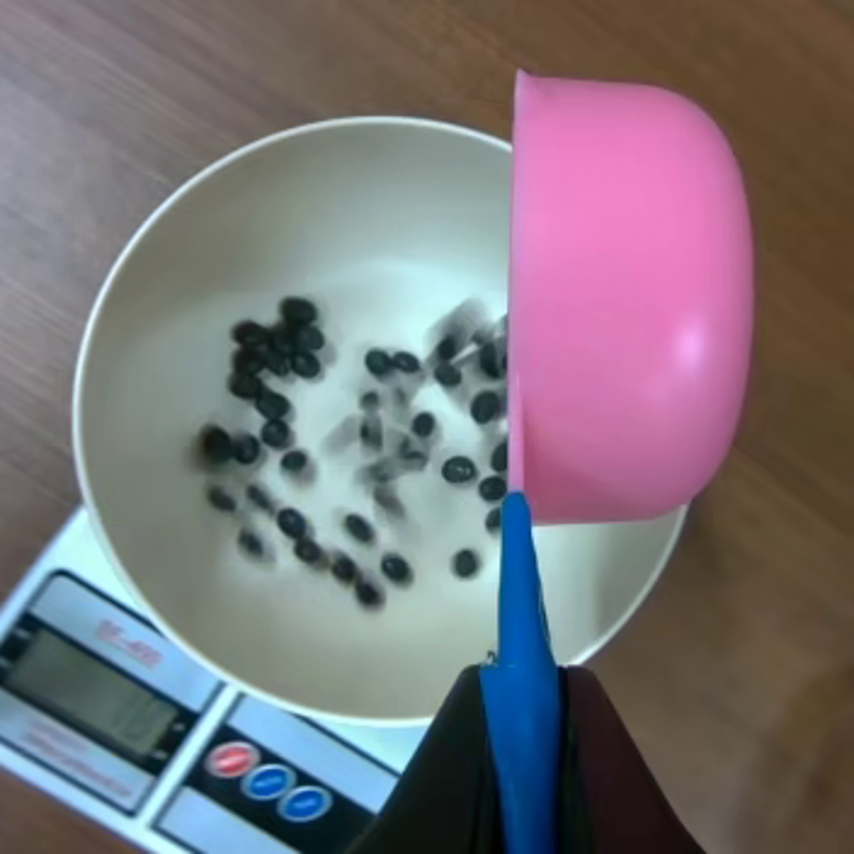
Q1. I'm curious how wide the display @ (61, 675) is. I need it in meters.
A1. 0.019 m

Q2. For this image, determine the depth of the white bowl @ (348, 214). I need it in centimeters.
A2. 24.9 cm

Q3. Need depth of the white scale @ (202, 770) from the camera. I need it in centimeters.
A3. 26.0 cm

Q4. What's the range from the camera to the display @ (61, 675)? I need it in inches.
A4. 10.0 in

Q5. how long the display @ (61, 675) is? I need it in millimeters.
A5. 51 mm

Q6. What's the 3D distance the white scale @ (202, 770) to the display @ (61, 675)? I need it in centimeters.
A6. 5.5 cm

